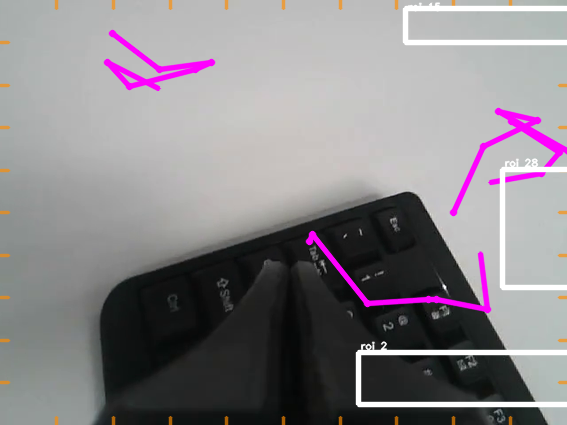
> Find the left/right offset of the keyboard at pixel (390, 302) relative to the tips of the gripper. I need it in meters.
0.040 metres to the right
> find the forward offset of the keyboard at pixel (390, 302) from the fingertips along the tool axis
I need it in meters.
0.043 metres
